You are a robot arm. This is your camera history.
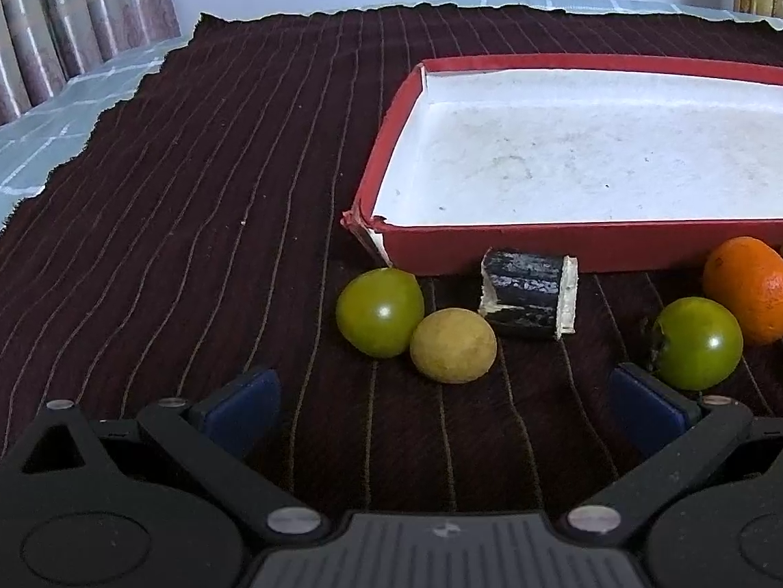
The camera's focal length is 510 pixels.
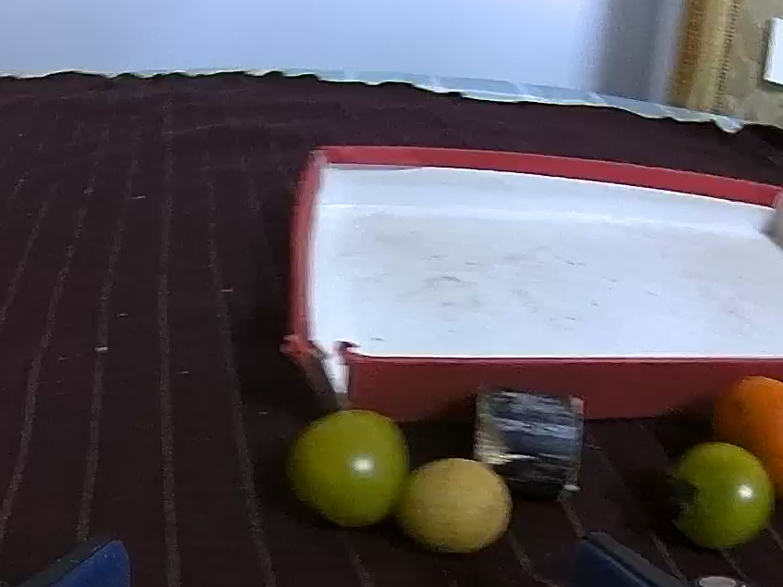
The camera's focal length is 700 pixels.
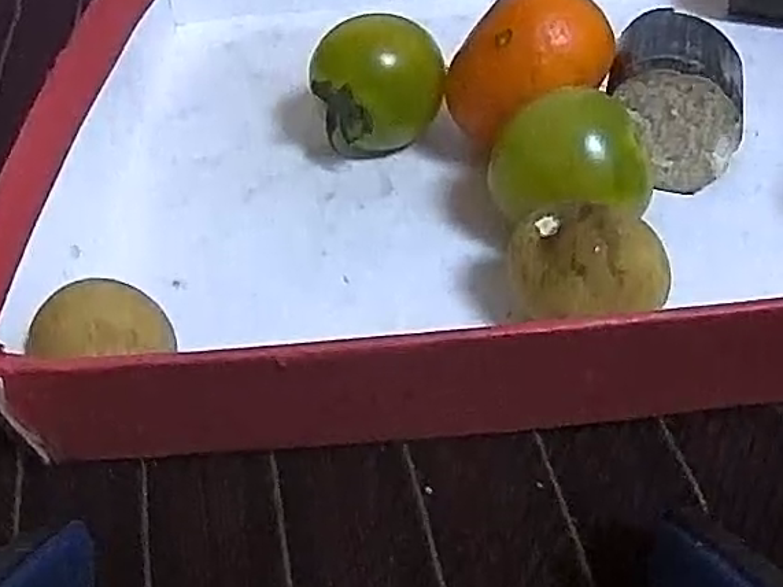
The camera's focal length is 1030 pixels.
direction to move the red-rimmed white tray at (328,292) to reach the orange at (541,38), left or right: right
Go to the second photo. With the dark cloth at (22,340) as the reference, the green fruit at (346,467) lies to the right in the picture.
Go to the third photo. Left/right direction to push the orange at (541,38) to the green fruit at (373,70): left.
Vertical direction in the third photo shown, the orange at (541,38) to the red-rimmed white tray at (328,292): down.
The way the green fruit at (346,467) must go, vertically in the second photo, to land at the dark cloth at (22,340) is up.
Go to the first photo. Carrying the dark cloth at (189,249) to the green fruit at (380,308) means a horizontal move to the right in the frame.
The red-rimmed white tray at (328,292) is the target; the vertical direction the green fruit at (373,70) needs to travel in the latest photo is down.
